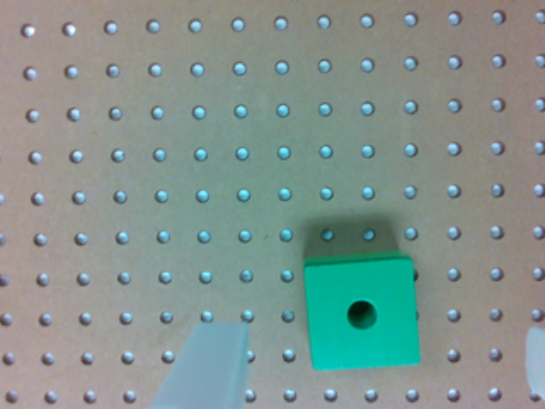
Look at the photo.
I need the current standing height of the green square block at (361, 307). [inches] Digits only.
1.2
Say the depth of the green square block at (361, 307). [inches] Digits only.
12.4
